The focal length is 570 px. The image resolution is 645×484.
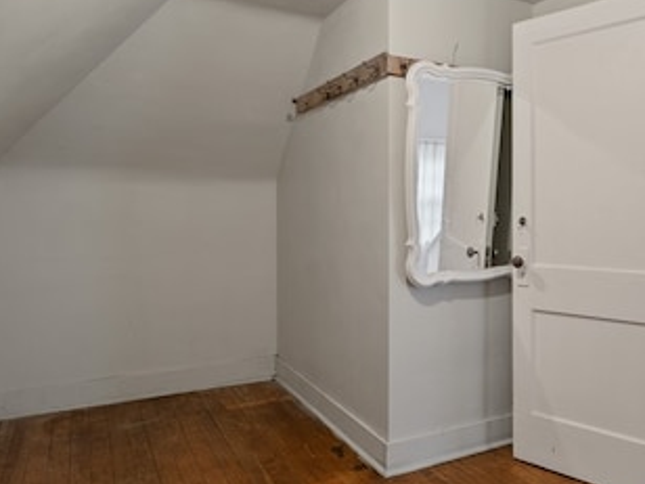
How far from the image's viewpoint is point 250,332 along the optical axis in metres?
4.16

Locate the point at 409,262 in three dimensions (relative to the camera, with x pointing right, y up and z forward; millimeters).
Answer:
(406, -93, 2547)

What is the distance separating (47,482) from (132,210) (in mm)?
1676

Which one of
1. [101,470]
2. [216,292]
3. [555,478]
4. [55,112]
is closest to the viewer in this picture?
[555,478]

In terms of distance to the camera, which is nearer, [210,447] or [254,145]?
[210,447]

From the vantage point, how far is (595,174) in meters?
2.19

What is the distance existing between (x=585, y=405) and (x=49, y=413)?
3041 millimetres

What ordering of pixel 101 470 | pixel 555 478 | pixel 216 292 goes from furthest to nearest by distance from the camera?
pixel 216 292
pixel 101 470
pixel 555 478

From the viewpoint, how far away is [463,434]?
107 inches

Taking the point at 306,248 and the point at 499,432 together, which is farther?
the point at 306,248

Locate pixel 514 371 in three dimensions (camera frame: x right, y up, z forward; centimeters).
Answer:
(92, -62, 260)

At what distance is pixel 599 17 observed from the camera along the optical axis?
2.14 m

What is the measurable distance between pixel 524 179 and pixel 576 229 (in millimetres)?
350

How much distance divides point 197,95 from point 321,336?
1.59 m

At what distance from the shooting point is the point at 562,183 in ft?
7.60

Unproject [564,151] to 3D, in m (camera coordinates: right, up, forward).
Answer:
(1.05, 0.39, 2.30)

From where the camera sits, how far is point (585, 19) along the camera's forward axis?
2.19 m

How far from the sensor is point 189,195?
4.01 metres

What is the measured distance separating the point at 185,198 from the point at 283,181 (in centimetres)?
65

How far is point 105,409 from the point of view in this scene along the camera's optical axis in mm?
3756

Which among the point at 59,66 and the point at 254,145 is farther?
the point at 254,145

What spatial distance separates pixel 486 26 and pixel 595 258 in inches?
50.7

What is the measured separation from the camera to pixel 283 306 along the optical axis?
406 centimetres
